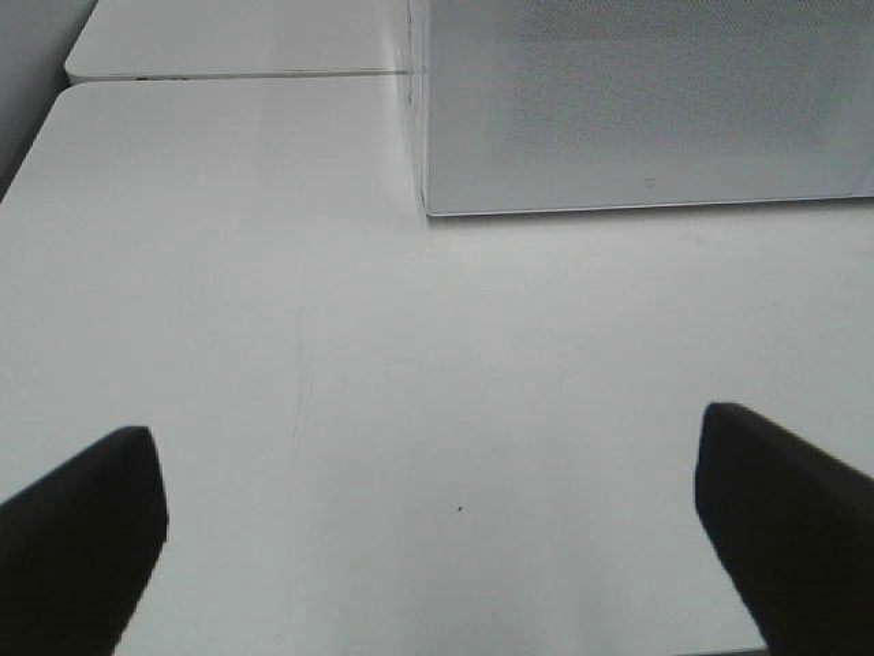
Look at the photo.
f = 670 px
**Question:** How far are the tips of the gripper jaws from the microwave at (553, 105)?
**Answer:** 35.5cm

